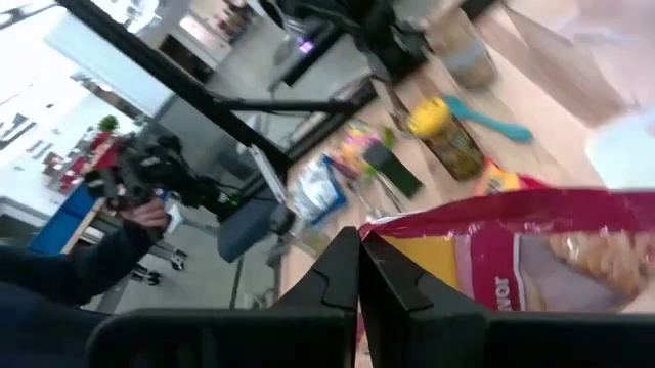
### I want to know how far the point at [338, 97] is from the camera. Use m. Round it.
0.85 metres

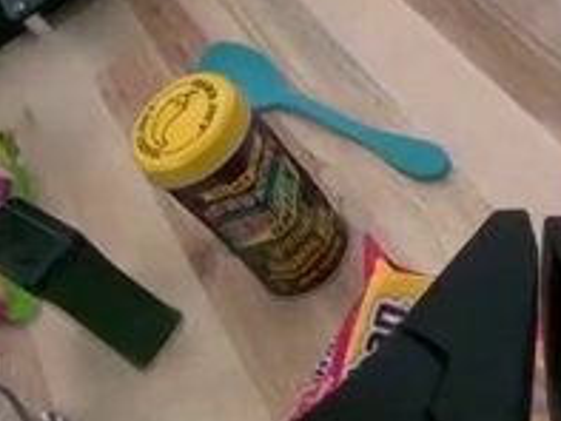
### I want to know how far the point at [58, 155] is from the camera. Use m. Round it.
0.59 metres

